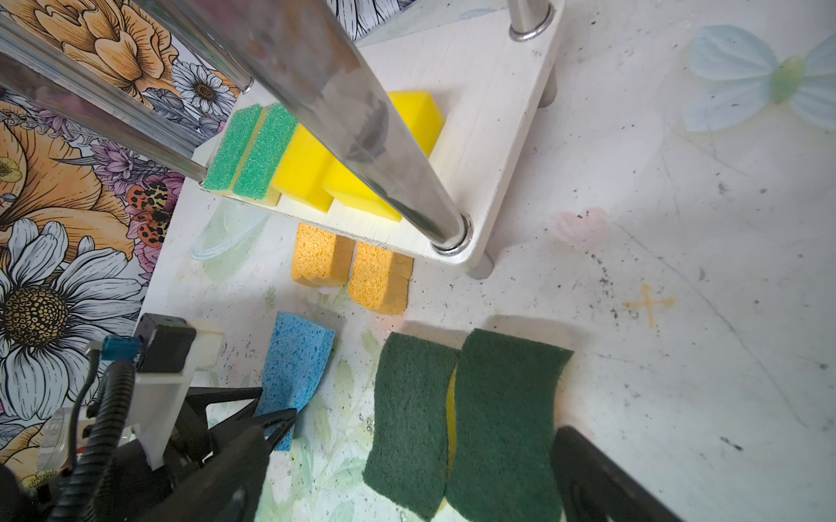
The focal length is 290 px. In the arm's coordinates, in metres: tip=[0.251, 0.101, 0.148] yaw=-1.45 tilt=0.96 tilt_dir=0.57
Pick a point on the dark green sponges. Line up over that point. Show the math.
Dark green sponges: pixel (497, 406)
Where the gripper would land: (502, 418)
Error right in the picture ≈ -0.003 m
Error up in the picture ≈ 0.006 m
Picture right, in the arm's axes = (cos(yaw), sin(yaw)) = (cos(-1.45), sin(-1.45)) = (0.121, -0.993)
Picture up, in the arm's axes = (-sin(yaw), cos(yaw)) = (0.993, 0.121)
Move = error right × picture right + error up × picture up = -0.003 × (0.121, -0.993) + 0.006 × (0.993, 0.121) = (0.006, 0.004) m
New position = tip + move = (0.251, 0.101) + (0.006, 0.004) = (0.257, 0.105) m
Length of the move = √(0.006² + 0.004²) = 0.007 m
Lined up to begin with (within 0.02 m)? 0.007 < 0.02, so yes
